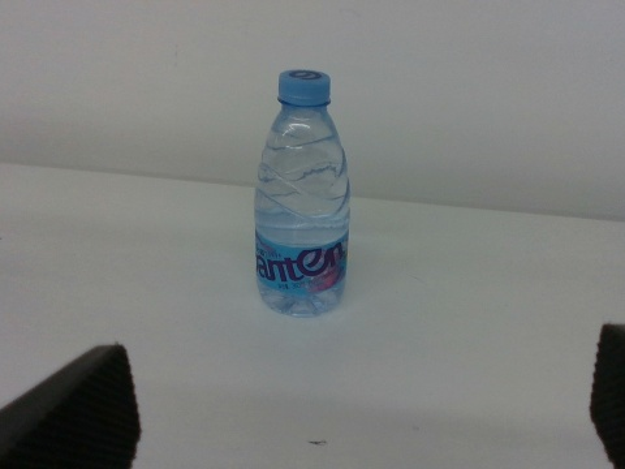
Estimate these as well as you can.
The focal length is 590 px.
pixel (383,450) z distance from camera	31 centimeters.
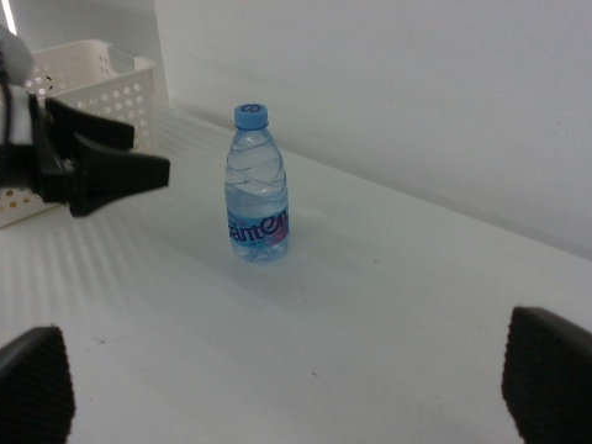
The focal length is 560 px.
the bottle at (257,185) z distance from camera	54 centimeters.
